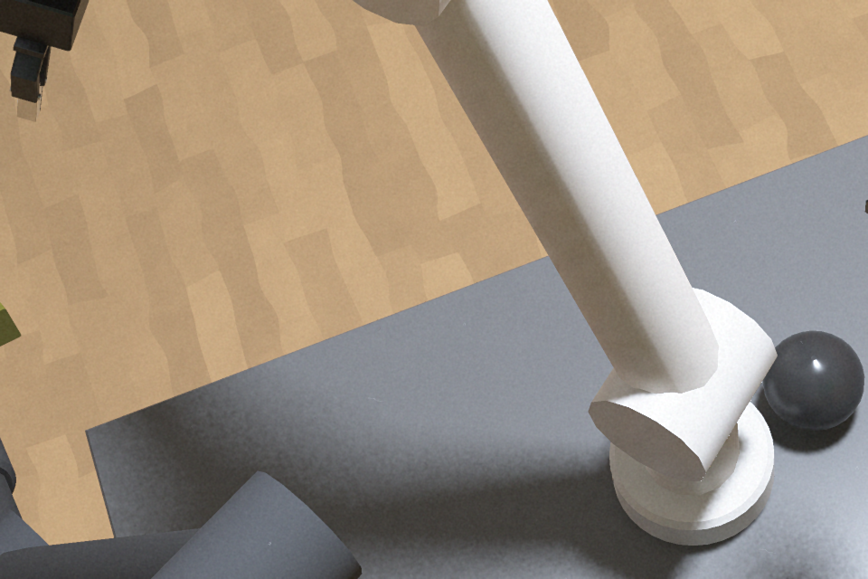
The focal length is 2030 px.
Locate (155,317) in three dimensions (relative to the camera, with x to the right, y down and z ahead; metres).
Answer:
(-0.349, 0.036, 2.541)

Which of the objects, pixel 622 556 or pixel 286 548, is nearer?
pixel 286 548

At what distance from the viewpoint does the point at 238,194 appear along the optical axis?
2.611m

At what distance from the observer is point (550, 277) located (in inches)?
57.38

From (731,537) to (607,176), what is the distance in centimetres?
36.8

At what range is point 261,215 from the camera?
259.0cm

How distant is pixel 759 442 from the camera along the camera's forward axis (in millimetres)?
1333

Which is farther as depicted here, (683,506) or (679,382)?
(683,506)

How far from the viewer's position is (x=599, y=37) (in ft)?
8.657

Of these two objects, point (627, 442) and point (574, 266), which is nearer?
point (574, 266)

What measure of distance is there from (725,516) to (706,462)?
4.30 inches

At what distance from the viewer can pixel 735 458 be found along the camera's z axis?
1318mm

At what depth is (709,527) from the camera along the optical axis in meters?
1.314

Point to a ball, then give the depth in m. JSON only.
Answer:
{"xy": [815, 381], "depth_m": 1.317}

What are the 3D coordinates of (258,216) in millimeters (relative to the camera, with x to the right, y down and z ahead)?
(-225, -93, 2590)

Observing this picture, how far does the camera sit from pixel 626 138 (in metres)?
2.558

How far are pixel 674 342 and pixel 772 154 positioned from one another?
54.51 inches

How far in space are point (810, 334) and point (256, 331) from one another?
1261mm
